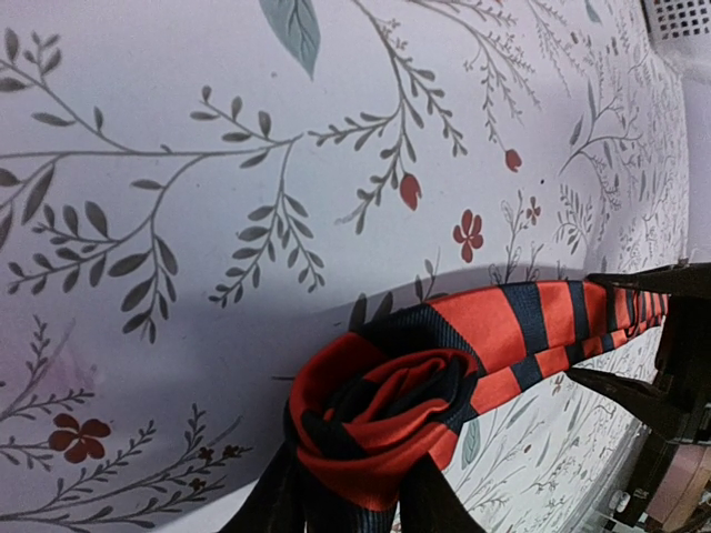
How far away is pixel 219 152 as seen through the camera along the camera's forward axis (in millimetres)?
76

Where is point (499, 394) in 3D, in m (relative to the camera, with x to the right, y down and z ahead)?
(0.059, 0.054, 0.139)

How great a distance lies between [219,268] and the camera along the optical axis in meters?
0.079

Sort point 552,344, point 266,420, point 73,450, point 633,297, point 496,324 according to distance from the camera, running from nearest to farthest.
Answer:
point 73,450
point 266,420
point 496,324
point 552,344
point 633,297

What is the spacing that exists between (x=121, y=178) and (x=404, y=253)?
0.252ft

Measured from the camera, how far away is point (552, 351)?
0.157 m

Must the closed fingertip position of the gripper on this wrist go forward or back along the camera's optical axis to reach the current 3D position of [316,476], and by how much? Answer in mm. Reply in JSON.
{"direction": "back", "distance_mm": 23}

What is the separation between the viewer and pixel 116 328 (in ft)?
0.222

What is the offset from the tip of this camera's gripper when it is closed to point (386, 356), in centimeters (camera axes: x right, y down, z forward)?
(0.9, -2.6, 0.7)

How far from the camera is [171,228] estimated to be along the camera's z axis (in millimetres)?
72

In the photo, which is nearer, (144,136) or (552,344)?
(144,136)

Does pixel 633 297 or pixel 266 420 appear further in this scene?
pixel 633 297

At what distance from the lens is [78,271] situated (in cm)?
6.2

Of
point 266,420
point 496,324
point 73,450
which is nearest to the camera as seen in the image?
point 73,450

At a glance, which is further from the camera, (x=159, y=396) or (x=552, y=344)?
(x=552, y=344)

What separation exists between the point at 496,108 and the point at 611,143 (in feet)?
0.474

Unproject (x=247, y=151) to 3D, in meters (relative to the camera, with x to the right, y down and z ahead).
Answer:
(-0.023, -0.024, 0.079)

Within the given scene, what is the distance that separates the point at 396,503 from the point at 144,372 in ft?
0.209

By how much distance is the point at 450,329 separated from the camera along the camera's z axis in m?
0.110

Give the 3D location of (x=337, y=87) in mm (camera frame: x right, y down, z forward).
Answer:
(-4, -44, 89)

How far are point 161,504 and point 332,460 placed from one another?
51 millimetres

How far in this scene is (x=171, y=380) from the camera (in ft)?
0.249

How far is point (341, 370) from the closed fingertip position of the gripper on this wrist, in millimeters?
24

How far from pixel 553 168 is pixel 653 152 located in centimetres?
25.9

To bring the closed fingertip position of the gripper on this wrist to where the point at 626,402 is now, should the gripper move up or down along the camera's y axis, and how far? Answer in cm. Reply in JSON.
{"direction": "down", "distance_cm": 2.7}

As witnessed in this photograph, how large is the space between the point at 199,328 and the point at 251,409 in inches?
1.02

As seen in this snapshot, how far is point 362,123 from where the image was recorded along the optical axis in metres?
0.095
